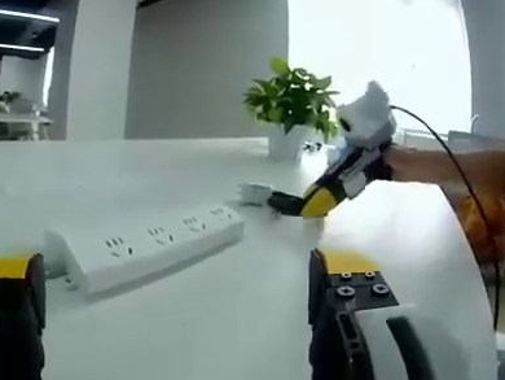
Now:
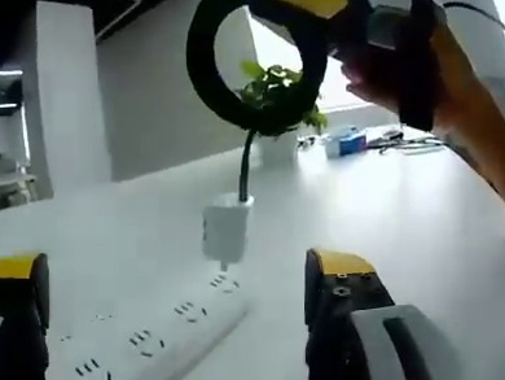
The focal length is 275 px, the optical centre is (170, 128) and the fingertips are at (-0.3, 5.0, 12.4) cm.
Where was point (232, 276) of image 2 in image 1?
[228, 211]
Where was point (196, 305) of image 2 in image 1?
[198, 220]
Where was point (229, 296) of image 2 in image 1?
[225, 222]
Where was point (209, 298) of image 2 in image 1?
[208, 219]
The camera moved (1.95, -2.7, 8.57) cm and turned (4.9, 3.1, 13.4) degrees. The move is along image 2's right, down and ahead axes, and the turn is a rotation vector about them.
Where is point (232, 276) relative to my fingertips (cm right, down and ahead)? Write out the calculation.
Match in image 1: (228, 211)
Lens distortion: too large to triangulate
Depth ≈ 22.1 cm
Right of the camera ≈ 5.6 cm
Down from the camera ≈ 13.6 cm
Offset = (right, down, depth) - fingertips = (5.6, 13.6, 22.1) - (-0.3, 5.0, 12.4) = (5.9, 8.6, 9.7) cm
Is that point where the fingertips would close? no
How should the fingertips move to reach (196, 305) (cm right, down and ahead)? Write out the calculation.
Match in image 1: (198, 220)
Lens distortion: too large to triangulate
Depth ≈ 18.5 cm
Right of the camera ≈ 2.0 cm
Down from the camera ≈ 14.0 cm
Offset = (right, down, depth) - fingertips = (2.0, 14.0, 18.5) - (-0.3, 5.0, 12.4) = (2.3, 9.0, 6.1) cm
Is that point where the fingertips would close? no
